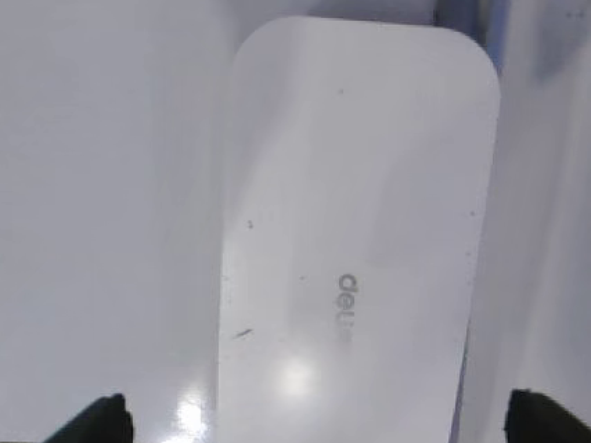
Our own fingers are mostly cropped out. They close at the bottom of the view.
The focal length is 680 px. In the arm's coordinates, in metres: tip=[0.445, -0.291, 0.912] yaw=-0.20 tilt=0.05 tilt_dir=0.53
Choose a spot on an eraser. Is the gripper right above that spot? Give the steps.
Eraser: at (356, 265)
Spot straight below the gripper: (306, 319)
Gap right in the image ≈ 0.013 m
Gap up in the image ≈ 0.014 m
Image right, in the arm's axes = (cos(yaw), sin(yaw)) = (cos(-0.20), sin(-0.20)) = (0.980, -0.199)
Image up, in the arm's axes = (-sin(yaw), cos(yaw)) = (0.199, 0.980)
Move = gap right × image right + gap up × image up = 0.013 × (0.980, -0.199) + 0.014 × (0.199, 0.980) = (0.016, 0.011) m
Goal = tip + move = (0.445, -0.291) + (0.016, 0.011) = (0.461, -0.280) m
Distance to move = √(0.016² + 0.011²) = 0.019 m
Lined up (within 0.02 m)? 0.019 < 0.02, so yes
